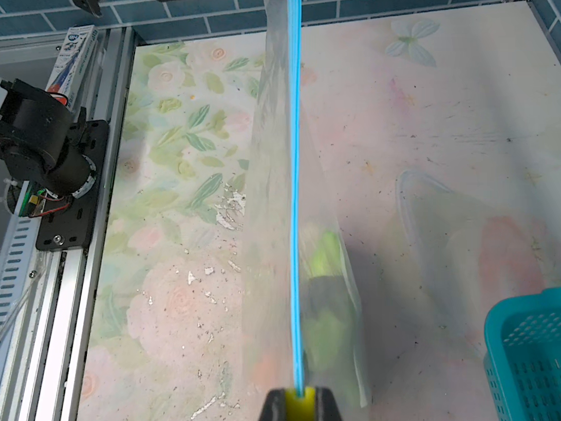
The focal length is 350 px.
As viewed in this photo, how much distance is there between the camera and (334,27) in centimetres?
61.4

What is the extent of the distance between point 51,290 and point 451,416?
0.499 metres

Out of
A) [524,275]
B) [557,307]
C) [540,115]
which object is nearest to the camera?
[557,307]

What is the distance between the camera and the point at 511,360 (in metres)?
0.372

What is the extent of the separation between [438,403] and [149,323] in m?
0.342

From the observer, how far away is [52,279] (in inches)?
18.43

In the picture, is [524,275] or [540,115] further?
[540,115]

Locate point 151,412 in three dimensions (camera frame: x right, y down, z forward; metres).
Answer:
(-0.142, 0.210, 0.392)

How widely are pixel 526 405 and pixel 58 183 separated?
0.602 metres

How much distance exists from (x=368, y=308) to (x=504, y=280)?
16.9cm

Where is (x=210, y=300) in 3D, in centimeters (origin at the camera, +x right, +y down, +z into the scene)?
(-8.5, 10.6, 43.6)

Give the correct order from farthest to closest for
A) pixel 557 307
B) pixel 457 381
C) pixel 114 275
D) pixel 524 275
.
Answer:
pixel 114 275, pixel 524 275, pixel 457 381, pixel 557 307

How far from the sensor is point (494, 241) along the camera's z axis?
0.430m

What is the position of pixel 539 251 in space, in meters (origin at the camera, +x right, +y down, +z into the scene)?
(0.324, 0.048, 0.420)

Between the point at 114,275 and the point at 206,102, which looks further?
the point at 206,102

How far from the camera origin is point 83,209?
19.48 inches

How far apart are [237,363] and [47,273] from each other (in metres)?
0.280

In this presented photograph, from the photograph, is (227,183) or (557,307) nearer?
(557,307)

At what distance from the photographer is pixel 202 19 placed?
0.652 m

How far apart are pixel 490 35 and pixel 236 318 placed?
0.591 m

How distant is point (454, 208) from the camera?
0.453 meters

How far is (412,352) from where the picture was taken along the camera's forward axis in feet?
1.272

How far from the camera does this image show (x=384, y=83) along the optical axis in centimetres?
55.1
